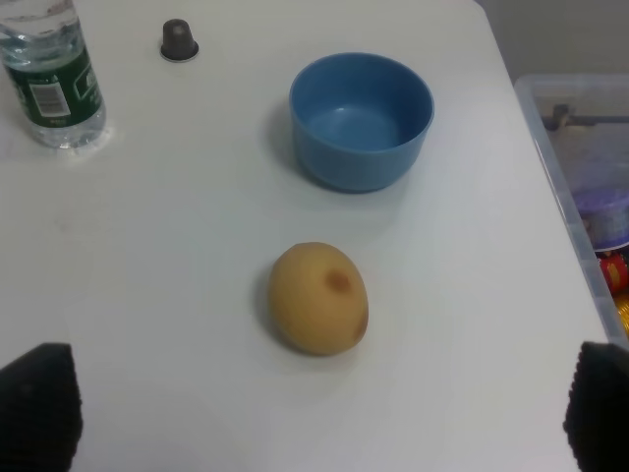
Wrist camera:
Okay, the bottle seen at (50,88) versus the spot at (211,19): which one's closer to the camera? The bottle seen at (50,88).
